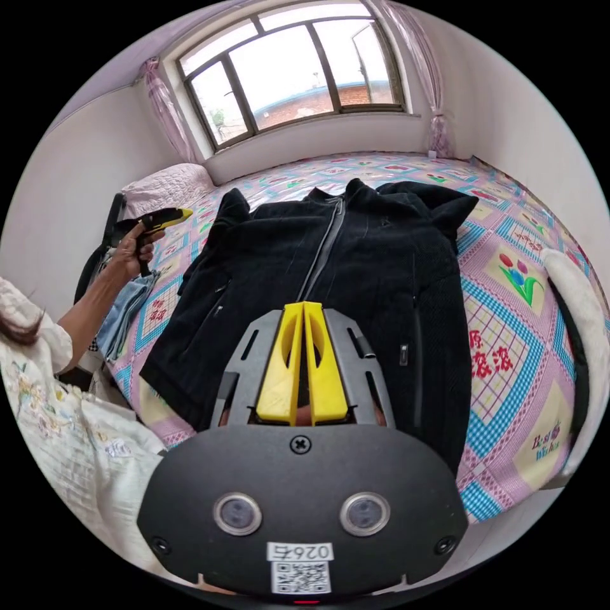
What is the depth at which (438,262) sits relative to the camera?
27.5 centimetres

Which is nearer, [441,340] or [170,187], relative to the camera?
[441,340]

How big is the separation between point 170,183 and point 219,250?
1.89 m

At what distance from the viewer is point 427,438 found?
15.0 cm

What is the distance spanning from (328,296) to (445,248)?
0.26 metres

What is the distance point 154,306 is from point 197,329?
13.95 inches

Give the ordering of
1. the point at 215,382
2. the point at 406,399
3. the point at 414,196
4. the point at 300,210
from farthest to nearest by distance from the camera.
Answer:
the point at 300,210, the point at 414,196, the point at 215,382, the point at 406,399

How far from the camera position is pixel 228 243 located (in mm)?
432

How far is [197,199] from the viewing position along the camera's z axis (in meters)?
1.61

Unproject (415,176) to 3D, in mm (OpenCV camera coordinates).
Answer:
(591, -714, 688)

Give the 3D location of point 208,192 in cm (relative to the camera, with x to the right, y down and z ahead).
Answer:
(-115.6, -140.1, 168.9)

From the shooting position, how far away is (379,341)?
0.24 meters

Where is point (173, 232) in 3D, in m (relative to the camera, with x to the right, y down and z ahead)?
(-1.016, -0.597, 1.077)

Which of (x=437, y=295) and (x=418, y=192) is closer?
(x=437, y=295)

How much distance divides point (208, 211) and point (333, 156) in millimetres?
1219

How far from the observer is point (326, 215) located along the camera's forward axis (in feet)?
1.67

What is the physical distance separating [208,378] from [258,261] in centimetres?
28.3

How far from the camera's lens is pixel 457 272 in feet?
0.83

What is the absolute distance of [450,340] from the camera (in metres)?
0.20

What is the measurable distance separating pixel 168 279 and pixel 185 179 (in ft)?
5.76

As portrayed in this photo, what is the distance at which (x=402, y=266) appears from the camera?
0.30m

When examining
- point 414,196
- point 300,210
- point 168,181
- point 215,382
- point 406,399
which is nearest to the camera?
point 406,399

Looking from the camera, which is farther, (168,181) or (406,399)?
(168,181)
